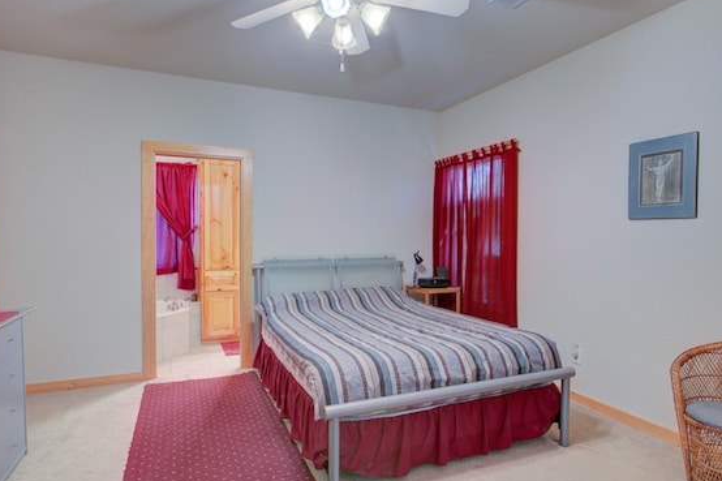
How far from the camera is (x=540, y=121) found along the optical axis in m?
3.66

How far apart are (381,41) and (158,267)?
4.01 meters

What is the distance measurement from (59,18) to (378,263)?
3.24 m

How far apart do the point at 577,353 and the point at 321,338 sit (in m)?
2.01

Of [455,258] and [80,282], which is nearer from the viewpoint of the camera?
[80,282]

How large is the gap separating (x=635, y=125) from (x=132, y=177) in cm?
392

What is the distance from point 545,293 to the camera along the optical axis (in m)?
3.61

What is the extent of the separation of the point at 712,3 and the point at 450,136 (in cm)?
253

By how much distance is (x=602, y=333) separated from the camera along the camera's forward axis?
311 cm

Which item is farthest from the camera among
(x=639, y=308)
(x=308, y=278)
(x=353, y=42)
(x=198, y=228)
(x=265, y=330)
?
(x=198, y=228)

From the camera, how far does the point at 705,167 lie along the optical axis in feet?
8.31

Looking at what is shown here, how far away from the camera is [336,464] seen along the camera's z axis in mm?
2039

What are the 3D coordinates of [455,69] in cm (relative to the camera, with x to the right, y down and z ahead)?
(81, -146, 369)

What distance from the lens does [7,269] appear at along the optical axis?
338cm

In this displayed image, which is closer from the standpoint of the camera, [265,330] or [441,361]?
[441,361]

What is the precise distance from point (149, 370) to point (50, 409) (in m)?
0.77

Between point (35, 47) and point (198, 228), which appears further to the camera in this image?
point (198, 228)

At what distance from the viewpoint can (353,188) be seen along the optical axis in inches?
180

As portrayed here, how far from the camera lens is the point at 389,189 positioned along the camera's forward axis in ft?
15.6

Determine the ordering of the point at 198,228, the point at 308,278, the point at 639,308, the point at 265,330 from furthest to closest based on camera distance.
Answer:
the point at 198,228, the point at 308,278, the point at 265,330, the point at 639,308

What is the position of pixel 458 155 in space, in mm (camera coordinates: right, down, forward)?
(1026, -894, 4570)

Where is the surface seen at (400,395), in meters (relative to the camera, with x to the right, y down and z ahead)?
(0.20, 0.79, 2.18)

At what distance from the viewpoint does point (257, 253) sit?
13.7 feet
